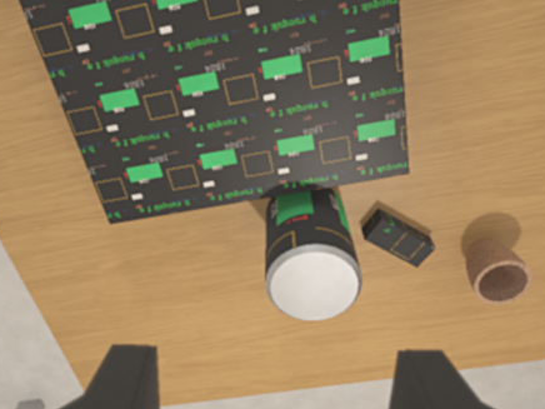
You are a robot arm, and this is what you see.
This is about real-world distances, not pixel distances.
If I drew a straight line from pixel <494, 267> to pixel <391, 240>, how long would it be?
About 0.088 m
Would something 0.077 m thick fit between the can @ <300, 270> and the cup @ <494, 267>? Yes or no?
Yes
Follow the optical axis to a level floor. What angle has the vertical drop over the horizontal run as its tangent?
About 60 deg
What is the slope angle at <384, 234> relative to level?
About 0 deg
